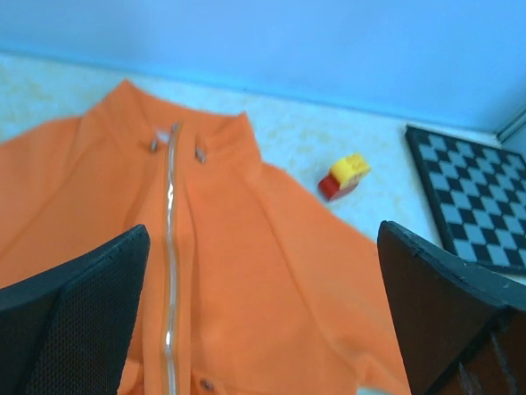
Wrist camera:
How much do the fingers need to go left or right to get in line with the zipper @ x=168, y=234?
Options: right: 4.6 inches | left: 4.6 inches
left: 4.6 inches
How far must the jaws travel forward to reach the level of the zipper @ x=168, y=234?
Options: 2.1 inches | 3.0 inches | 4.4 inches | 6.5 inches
6.5 inches
